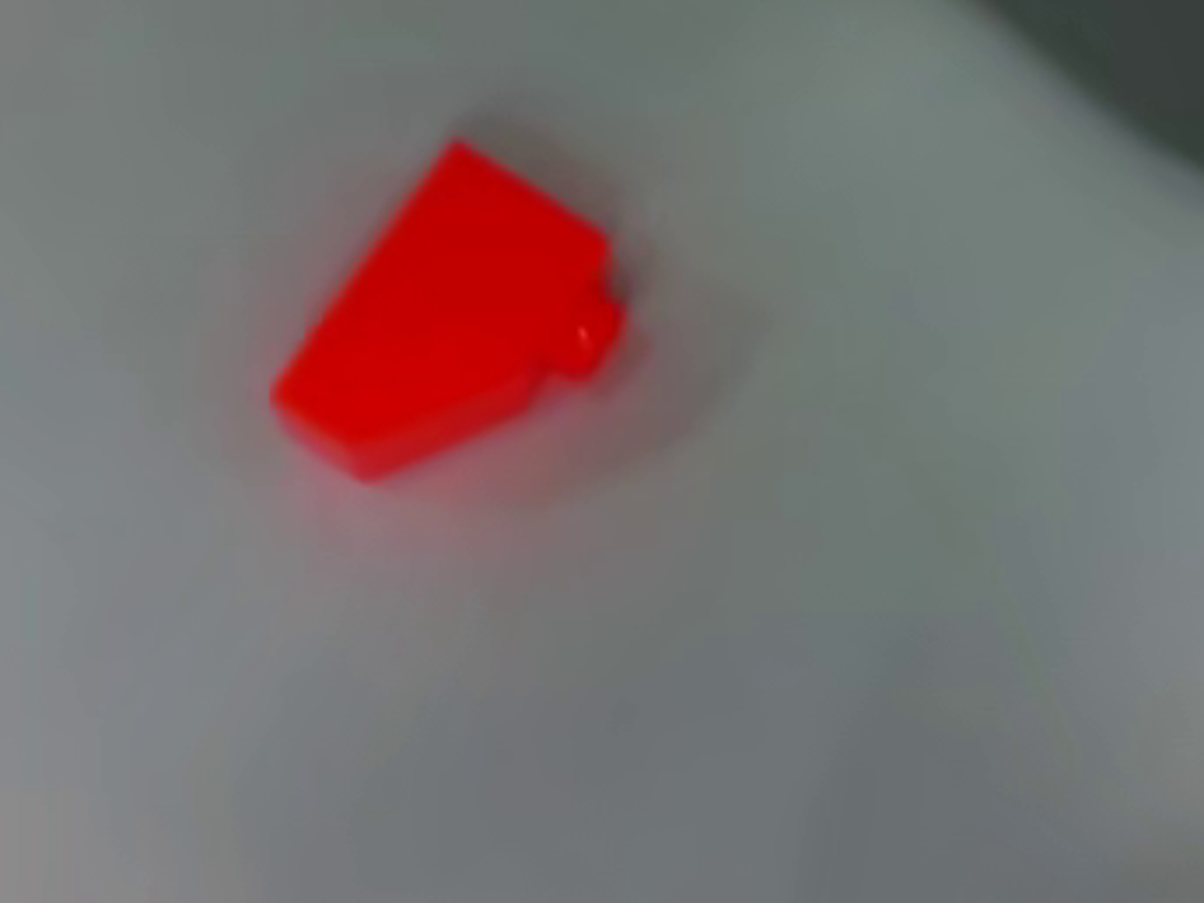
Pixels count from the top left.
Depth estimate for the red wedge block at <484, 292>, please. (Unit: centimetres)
Approx. 20.7 cm
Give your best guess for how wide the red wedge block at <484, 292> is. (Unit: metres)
Approx. 0.021 m
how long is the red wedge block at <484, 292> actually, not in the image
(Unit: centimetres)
Approx. 3.3 cm
